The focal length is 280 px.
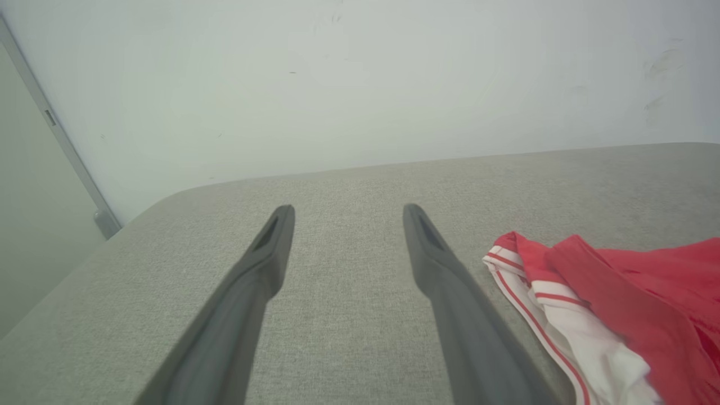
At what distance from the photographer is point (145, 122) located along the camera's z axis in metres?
0.666

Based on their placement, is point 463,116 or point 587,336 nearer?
point 587,336

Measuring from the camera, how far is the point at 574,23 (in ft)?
1.854

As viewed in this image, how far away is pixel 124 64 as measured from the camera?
0.601 m

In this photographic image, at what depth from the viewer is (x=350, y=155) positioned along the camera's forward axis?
0.704 metres

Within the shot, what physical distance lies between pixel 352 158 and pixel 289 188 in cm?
28.4

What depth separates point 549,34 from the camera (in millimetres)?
576

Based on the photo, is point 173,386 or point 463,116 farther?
point 463,116

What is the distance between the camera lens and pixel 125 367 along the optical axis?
0.212 meters

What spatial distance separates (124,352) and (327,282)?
0.182m

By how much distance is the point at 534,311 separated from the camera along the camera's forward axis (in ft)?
0.698

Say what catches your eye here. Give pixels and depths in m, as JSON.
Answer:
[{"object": "garment", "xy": [613, 304], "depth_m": 0.168}, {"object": "grey metal post", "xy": [62, 145], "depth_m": 0.661}]

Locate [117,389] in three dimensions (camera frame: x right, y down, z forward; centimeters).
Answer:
(-18.7, 15.2, 19.8)

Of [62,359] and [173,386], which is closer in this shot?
[173,386]

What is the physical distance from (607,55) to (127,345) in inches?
37.72

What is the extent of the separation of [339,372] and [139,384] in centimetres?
15.6

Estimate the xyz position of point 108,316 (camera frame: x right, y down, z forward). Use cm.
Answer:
(-24.9, 12.3, 25.9)

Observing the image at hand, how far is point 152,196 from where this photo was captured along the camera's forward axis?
76.9 centimetres
